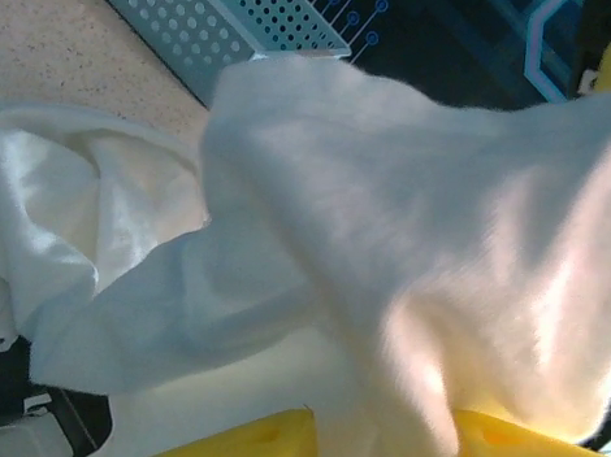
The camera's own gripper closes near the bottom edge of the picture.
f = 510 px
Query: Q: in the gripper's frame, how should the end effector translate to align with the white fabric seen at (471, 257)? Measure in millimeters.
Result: 13 right / 37 up
